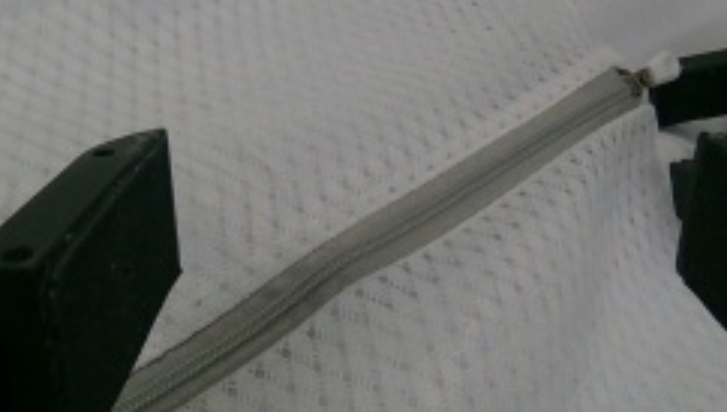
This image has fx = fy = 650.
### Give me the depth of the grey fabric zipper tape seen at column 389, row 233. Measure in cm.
17.3 cm

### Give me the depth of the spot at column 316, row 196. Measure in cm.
17.4 cm

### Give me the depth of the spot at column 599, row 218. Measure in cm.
19.8 cm

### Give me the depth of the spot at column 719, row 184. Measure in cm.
8.9 cm

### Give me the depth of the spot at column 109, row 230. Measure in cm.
8.1 cm

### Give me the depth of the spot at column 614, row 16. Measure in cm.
27.6 cm

